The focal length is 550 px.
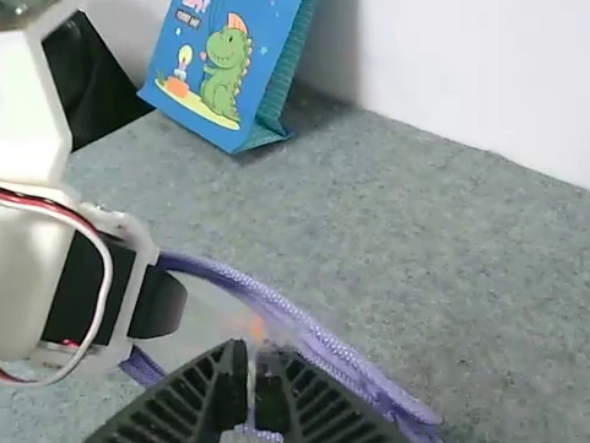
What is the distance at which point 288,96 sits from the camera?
660 millimetres

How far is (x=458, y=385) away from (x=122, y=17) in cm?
80.1

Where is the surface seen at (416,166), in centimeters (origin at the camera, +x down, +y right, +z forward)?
(-5.3, 11.7, 53.6)

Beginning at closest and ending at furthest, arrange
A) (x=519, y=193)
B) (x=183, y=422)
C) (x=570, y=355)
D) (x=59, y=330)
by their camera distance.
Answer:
(x=183, y=422)
(x=59, y=330)
(x=570, y=355)
(x=519, y=193)

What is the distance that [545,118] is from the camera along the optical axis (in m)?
0.495

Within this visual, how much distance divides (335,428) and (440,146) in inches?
19.29

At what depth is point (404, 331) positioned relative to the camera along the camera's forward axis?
394mm

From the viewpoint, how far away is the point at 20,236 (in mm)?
200

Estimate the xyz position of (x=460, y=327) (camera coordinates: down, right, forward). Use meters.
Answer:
(0.075, 0.118, 0.392)

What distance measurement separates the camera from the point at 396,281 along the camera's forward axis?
16.91 inches

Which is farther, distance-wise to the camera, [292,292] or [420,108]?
[420,108]

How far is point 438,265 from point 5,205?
32.5 centimetres

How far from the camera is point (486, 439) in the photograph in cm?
33.0

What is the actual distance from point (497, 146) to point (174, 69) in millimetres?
369

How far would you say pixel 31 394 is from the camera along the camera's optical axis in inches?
15.30

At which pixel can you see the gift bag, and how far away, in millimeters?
(239, 44), 590 millimeters

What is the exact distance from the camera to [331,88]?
2.217 ft

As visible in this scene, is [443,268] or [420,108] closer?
[443,268]
